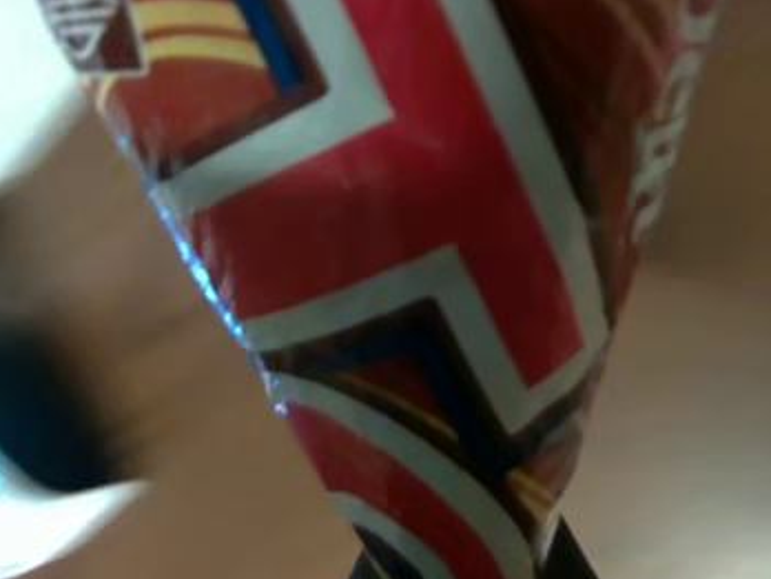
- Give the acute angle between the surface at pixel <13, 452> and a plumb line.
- 10 degrees.
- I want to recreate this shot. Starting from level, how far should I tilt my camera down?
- 59 degrees.
